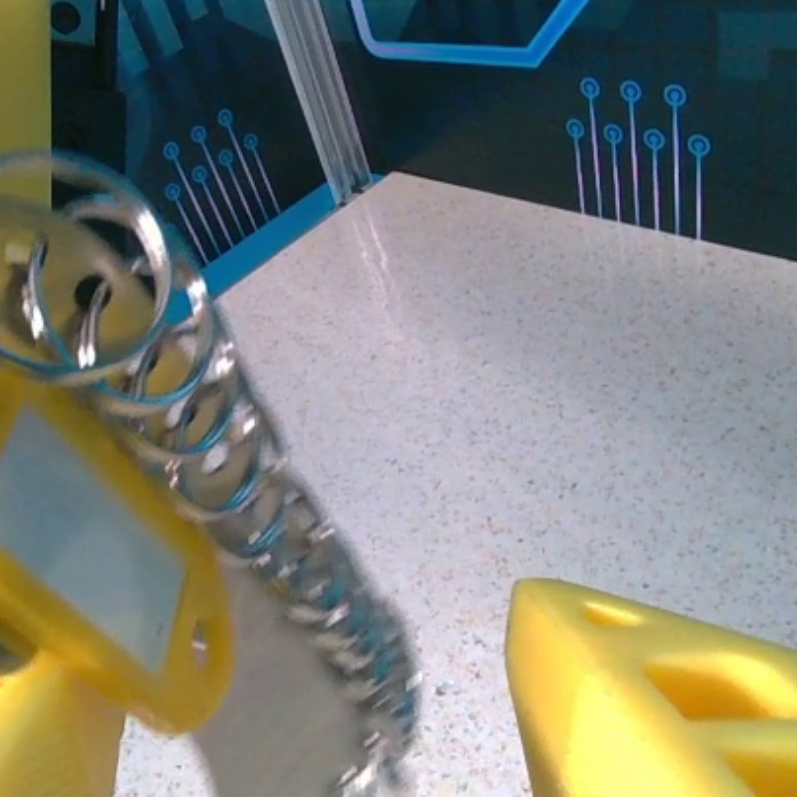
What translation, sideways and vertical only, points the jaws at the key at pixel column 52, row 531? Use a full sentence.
In the plane perpendicular to the gripper's axis, the tool must move to align with the key at pixel column 52, row 531 by 0.025 m left and 0.023 m up.
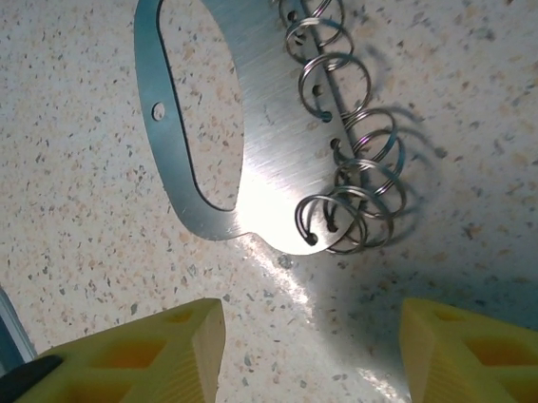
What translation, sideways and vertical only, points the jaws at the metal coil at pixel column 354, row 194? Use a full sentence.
In the plane perpendicular to the gripper's axis, the tool must move to align with the metal coil at pixel column 354, row 194 by 0.014 m right and 0.015 m up.
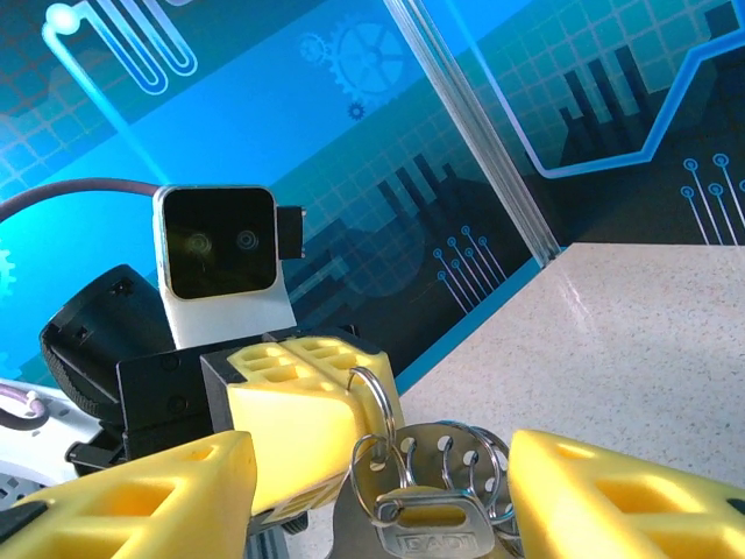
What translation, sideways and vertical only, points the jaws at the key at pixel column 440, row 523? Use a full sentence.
In the plane perpendicular to the gripper's axis, the tool must move to align with the key at pixel column 440, row 523 by 0.013 m right and 0.017 m down.
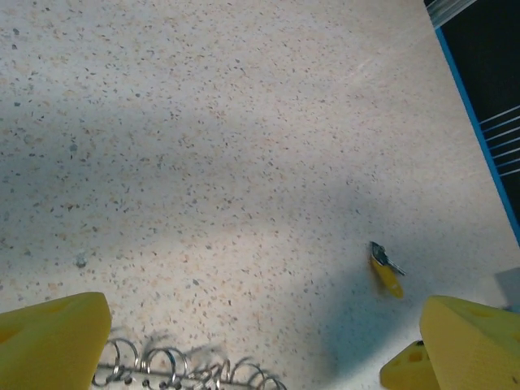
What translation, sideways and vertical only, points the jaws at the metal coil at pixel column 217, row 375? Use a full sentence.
In the plane perpendicular to the gripper's axis, the tool must move to align with the metal coil at pixel column 217, row 375 by 0.030 m left and 0.126 m down.
